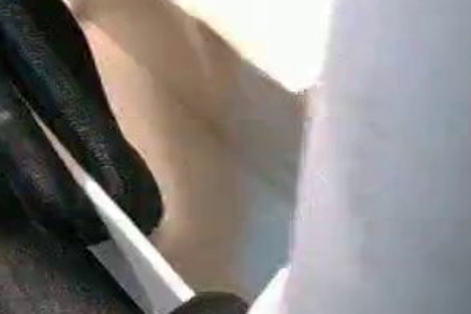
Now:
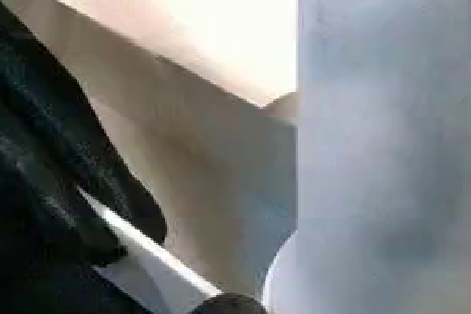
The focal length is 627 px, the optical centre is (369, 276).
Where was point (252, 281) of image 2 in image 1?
[249, 286]
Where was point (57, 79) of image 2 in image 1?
[61, 28]
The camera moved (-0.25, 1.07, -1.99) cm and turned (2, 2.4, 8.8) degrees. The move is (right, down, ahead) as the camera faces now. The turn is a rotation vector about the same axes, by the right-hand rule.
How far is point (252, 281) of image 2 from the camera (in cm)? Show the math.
Same point in image 1: (249, 286)
Lens distortion: small
Without the rotation = (249, 286) rotated by (-2, -2.4, -8.8) degrees = (226, 328)
Disparity in y = 328 - 281 = 47 px
Pixels from centre = 328 - 276 = 52 px
Depth = (focal length × move down - pixels from centre × move ahead) / disparity = (627 × 1.07 - 52 × (-1.99)) / 47 = (670.89 - (-103.48)) / 47 = 774.37 / 47 = 16.5 cm
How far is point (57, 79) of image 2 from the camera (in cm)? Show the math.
Same point in image 1: (61, 28)
Lens distortion: small
Without the rotation = (61, 28) rotated by (-2, -2.4, -8.8) degrees = (-2, 100)
Disparity in x = -2 - 57 = -59 px
Pixels from centre = -2 - 369 = -371 px
Depth = (focal length × move right - pixels from centre × move ahead) / disparity = (627 × (-0.25) - (-371) × (-1.99)) / (-59) = (-156.75 - 738.29) / (-59) = -895.04 / (-59) = 15.2 cm
